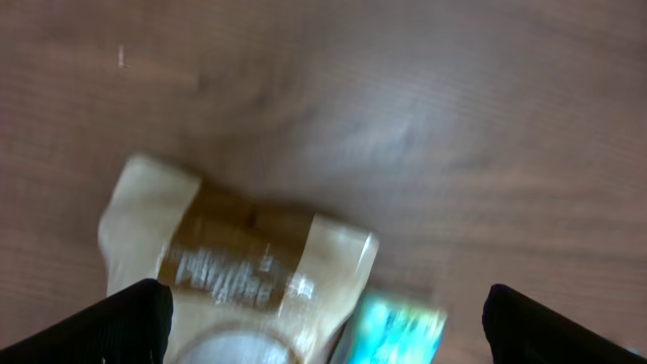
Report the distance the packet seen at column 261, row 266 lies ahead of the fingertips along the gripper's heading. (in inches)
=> 3.0 in
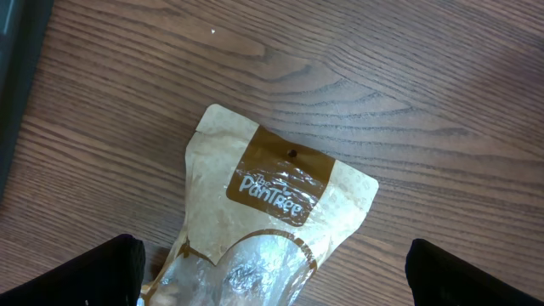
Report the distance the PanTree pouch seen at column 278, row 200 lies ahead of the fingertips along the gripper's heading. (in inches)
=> 4.3 in
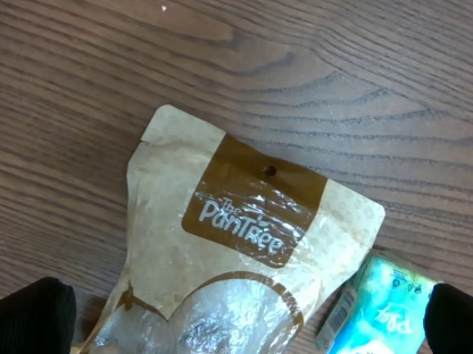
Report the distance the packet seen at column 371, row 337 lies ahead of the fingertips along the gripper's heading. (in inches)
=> 3.4 in
